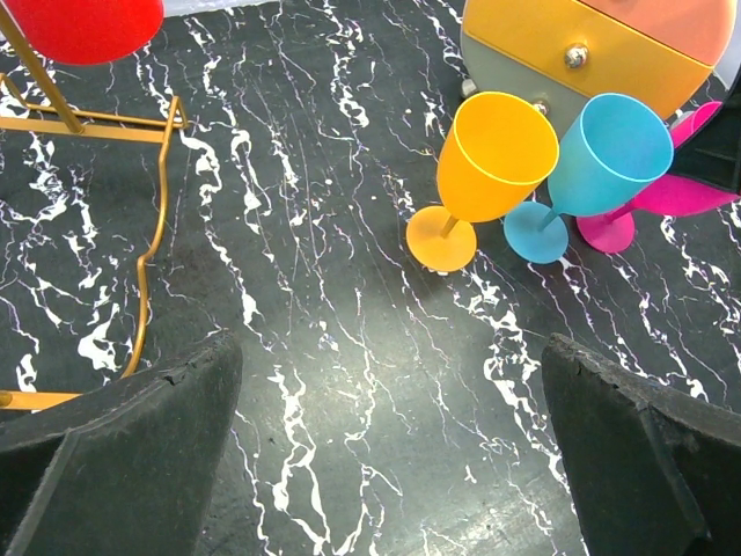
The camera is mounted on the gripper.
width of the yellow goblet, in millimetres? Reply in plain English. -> A grasp on the yellow goblet requires a jaw opening of about 69 millimetres.
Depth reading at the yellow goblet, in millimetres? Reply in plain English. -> In camera coordinates, the yellow goblet has a depth of 430 millimetres.
